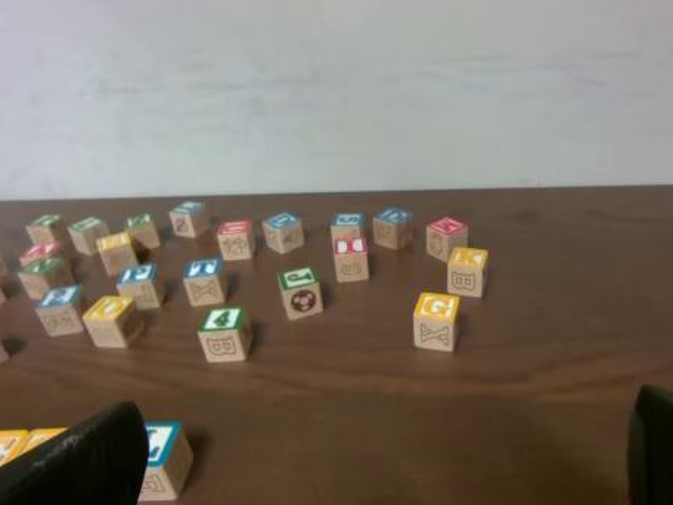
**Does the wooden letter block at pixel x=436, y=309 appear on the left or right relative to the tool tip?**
right

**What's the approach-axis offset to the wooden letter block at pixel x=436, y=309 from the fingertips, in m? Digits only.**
0.231

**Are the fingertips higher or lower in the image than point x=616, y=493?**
higher

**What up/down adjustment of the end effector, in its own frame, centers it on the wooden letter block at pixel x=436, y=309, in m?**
down: 0.103

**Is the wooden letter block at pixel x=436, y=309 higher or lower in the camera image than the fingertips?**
higher

